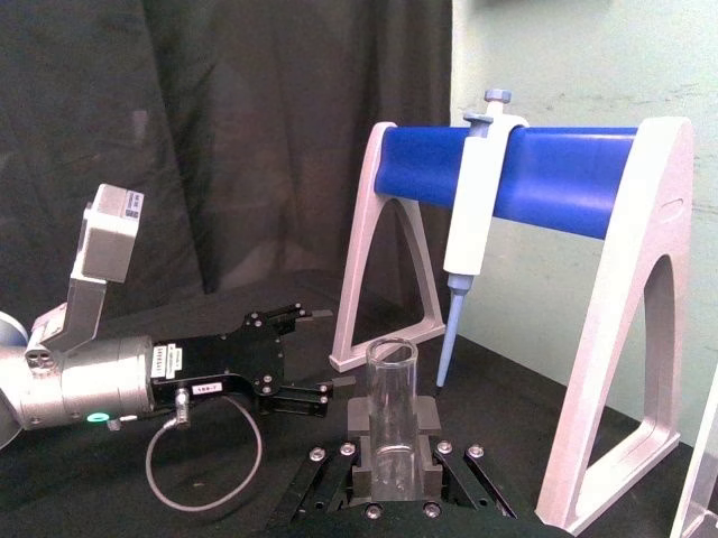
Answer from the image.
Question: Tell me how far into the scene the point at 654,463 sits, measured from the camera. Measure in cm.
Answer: 36.1 centimeters

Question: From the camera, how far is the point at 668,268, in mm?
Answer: 283 millimeters

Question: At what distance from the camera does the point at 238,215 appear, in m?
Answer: 0.765 meters

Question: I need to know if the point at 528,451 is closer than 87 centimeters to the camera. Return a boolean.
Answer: true

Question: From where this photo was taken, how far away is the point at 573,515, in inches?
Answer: 12.0 inches

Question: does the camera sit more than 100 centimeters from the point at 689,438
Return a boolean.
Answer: false

